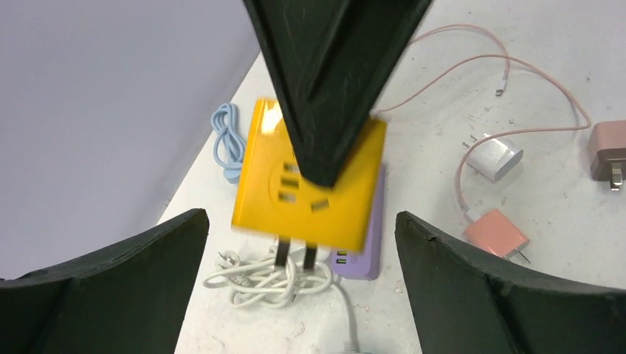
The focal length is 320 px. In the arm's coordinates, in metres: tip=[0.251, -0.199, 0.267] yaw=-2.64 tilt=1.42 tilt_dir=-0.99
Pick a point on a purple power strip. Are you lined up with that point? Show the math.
Purple power strip: pixel (355, 265)
Spot straight below the gripper: (300, 217)
Gap right in the picture ≈ -0.058 m (measured parallel to the ground, though from here the point appears right of the landing spot)
Gap up in the picture ≈ 0.039 m (measured parallel to the ground, though from here the point appears below the landing spot)
Picture right, in the arm's axes = (cos(yaw), sin(yaw)) = (cos(-2.64), sin(-2.64)) = (-0.877, -0.481)
Picture up, in the arm's axes = (-sin(yaw), cos(yaw)) = (0.481, -0.877)
Move = gap right × picture right + gap up × picture up = -0.058 × (-0.877, -0.481) + 0.039 × (0.481, -0.877) = (0.070, -0.006) m
Target = tip + move = (0.251, -0.199) + (0.070, -0.006) = (0.321, -0.205) m
Length of the move = √(0.070² + (-0.006)²) = 0.070 m
Lined up (within 0.02 m)? 0.070 ≥ 0.02, so no
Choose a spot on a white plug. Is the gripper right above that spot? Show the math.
White plug: pixel (496, 155)
Spot straight below the gripper: (300, 217)
Gap right in the picture ≈ 0.112 m
Gap up in the picture ≈ 0.139 m
Picture right, in the arm's axes = (cos(yaw), sin(yaw)) = (cos(-2.64), sin(-2.64)) = (-0.877, -0.481)
Picture up, in the arm's axes = (-sin(yaw), cos(yaw)) = (0.481, -0.877)
Move = gap right × picture right + gap up × picture up = 0.112 × (-0.877, -0.481) + 0.139 × (0.481, -0.877) = (-0.031, -0.176) m
Target = tip + move = (0.251, -0.199) + (-0.031, -0.176) = (0.220, -0.375) m
Length of the move = √((-0.031)² + (-0.176)²) = 0.179 m
Lined up (within 0.02 m)? 0.179 ≥ 0.02, so no
